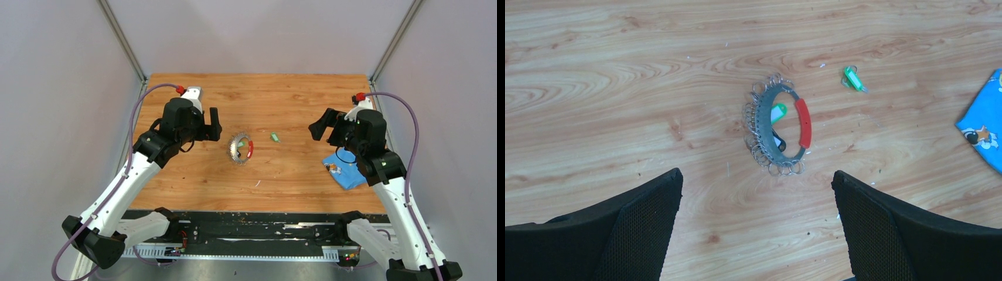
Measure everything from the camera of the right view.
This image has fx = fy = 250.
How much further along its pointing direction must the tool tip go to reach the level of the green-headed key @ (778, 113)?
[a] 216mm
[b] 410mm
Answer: [a] 216mm
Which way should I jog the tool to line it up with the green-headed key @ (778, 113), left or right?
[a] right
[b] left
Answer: [a] right
